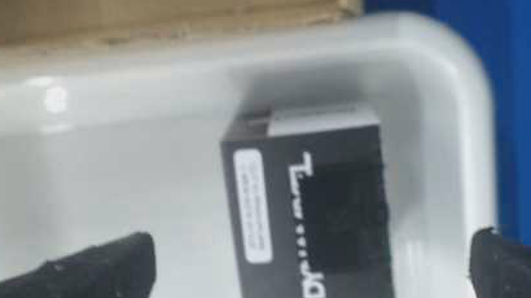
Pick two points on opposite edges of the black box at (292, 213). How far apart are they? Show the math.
True size: about 4.6 cm
Edges: (232, 220), (386, 203)
Size in the image = sqrt((386 - 232)^2 + (220 - 203)^2) = 155 px
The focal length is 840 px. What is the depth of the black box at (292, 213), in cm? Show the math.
Depth = focal length * true size / size in the image = 840 * 4.6 / 155 = 24.9 cm
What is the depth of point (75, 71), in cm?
25.2
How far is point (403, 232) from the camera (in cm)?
30.8
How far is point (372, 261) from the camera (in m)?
0.256
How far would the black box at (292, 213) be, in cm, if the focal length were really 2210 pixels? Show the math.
Depth = focal length * true size / size in the image = 2210 * 4.6 / 155 = 65.6 cm
